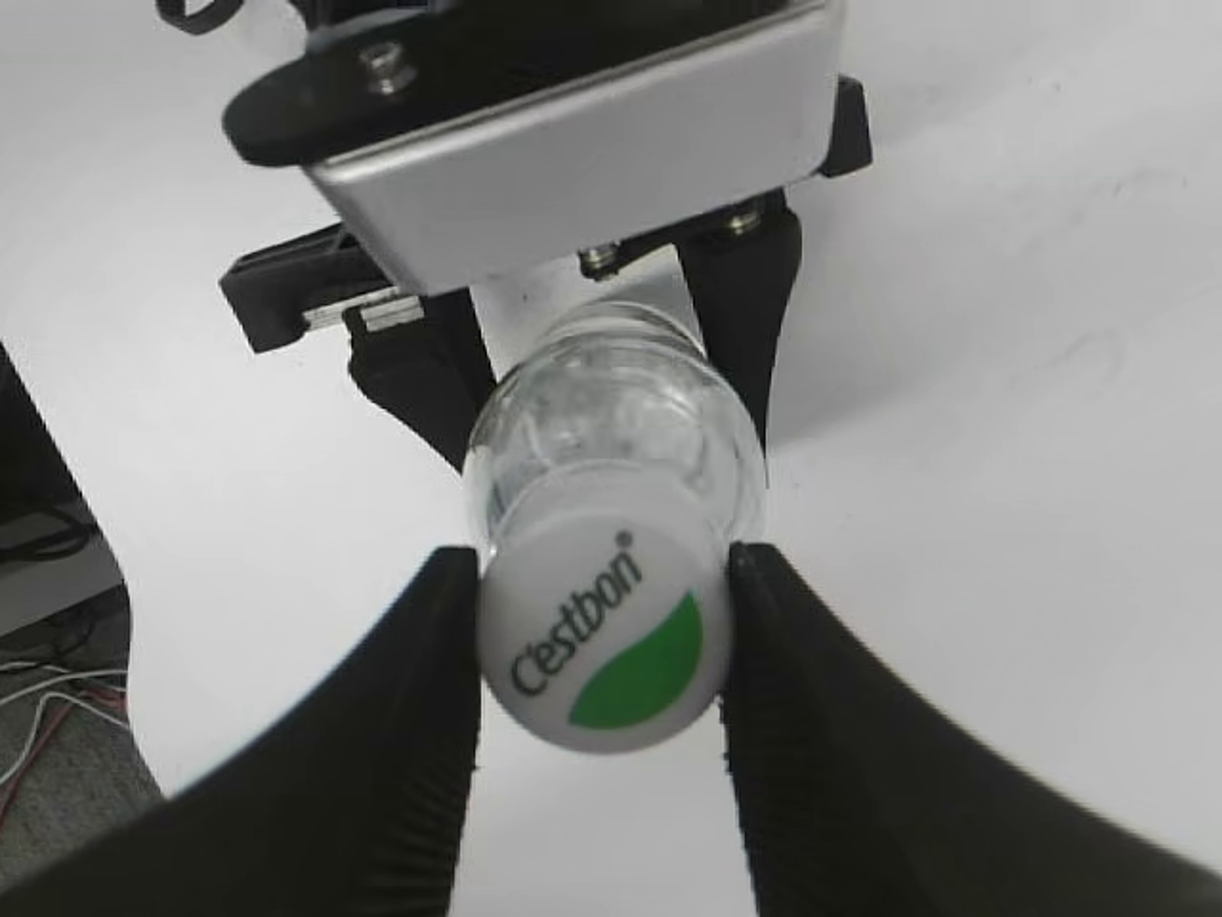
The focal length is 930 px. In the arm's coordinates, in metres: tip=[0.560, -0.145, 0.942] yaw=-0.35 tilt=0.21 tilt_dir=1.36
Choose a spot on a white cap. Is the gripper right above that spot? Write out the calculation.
White cap: at (604, 593)
Where the gripper would land: (606, 620)
Error right in the image ≈ 0.001 m
Error up in the image ≈ 0.010 m
Image right, in the arm's axes = (cos(yaw), sin(yaw)) = (cos(-0.35), sin(-0.35)) = (0.939, -0.343)
Image up, in the arm's axes = (-sin(yaw), cos(yaw)) = (0.343, 0.939)
Move = error right * image right + error up * image up = 0.001 * (0.939, -0.343) + 0.010 * (0.343, 0.939) = (0.004, 0.009) m
Target = tip + move = (0.560, -0.145) + (0.004, 0.009) = (0.564, -0.136) m
Length of the move = sqrt(0.004^2 + 0.009^2) = 0.010 m
Lined up (within 0.02 m)? 0.010 < 0.02, so yes
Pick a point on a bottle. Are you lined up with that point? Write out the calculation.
Bottle: at (613, 472)
Where the gripper would land: (606, 620)
Error right in the image ≈ 0.001 m
Error up in the image ≈ 0.021 m
Image right, in the arm's axes = (cos(yaw), sin(yaw)) = (cos(-0.35), sin(-0.35)) = (0.939, -0.343)
Image up, in the arm's axes = (-sin(yaw), cos(yaw)) = (0.343, 0.939)
Move = error right * image right + error up * image up = 0.001 * (0.939, -0.343) + 0.021 * (0.343, 0.939) = (0.008, 0.019) m
Target = tip + move = (0.560, -0.145) + (0.008, 0.019) = (0.568, -0.126) m
Length of the move = sqrt(0.008^2 + 0.019^2) = 0.021 m
Lined up (within 0.02 m)? 0.021 >= 0.02, so no
